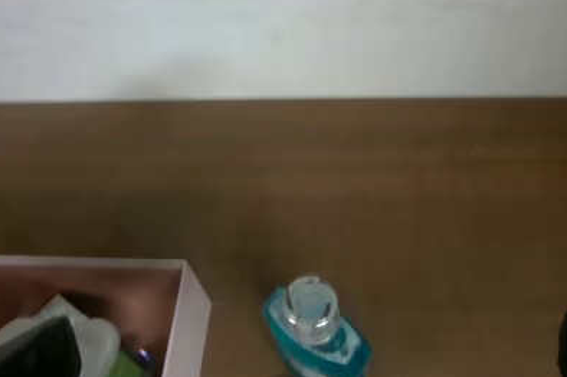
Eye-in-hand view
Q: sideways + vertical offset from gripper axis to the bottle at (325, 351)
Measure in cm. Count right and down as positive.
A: [+1.4, +14.6]
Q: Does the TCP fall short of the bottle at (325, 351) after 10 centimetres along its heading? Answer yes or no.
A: yes
